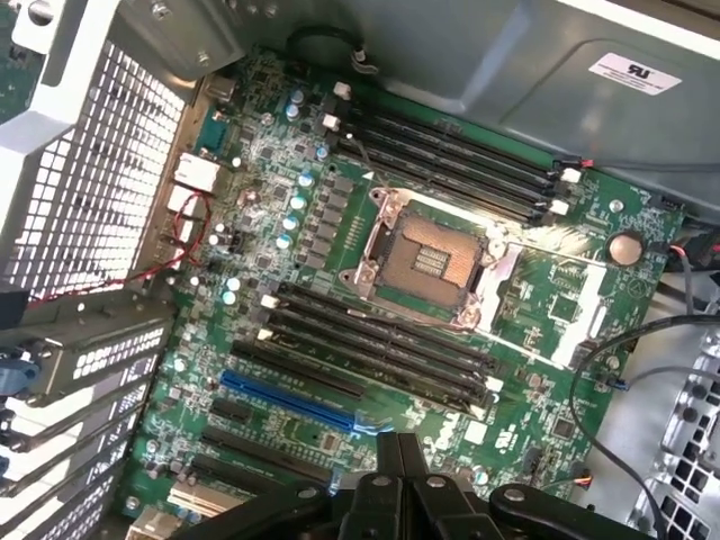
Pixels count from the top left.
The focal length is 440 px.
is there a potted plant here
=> No.
I want to know how far the spot at pixel (195, 505) is from the camera. (Unit: millimeters)
=> Roughly 281mm.
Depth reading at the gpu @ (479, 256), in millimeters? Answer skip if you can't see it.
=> skip
At which pixel can you see the motherboard, and how far away, in millimeters? Answer skip if you can't see it.
=> (280, 225), 286mm
Find any bare socket. Give the pixel, then the depth in millimeters. Answer skip if you can't see it.
=> (432, 261), 284mm
